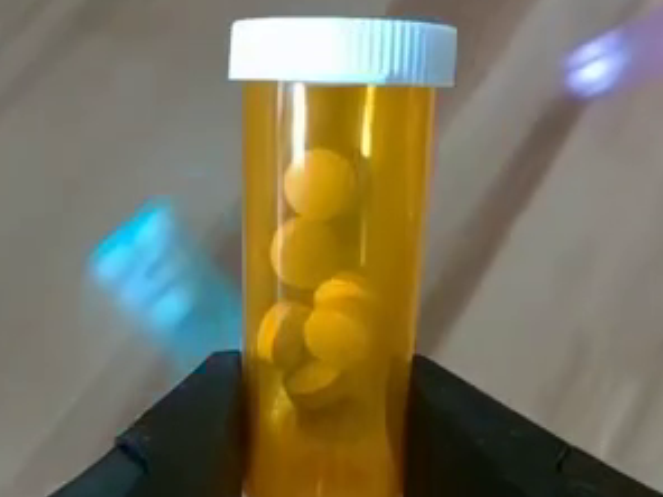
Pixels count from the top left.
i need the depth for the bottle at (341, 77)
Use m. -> 0.082 metres
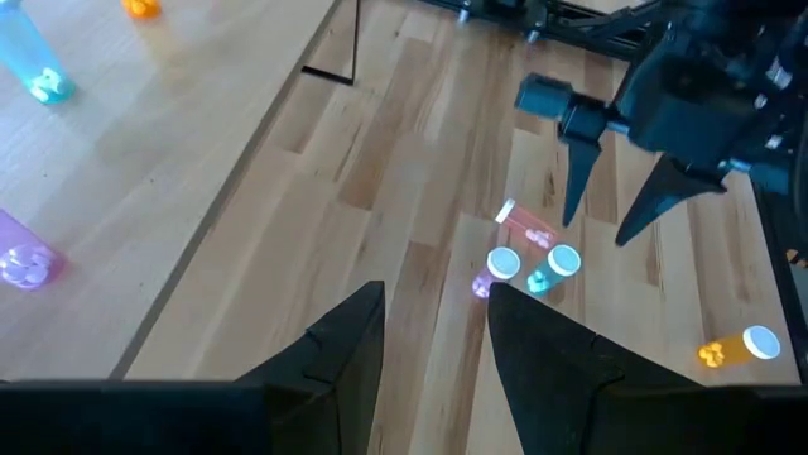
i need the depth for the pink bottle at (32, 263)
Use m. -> 0.187 metres
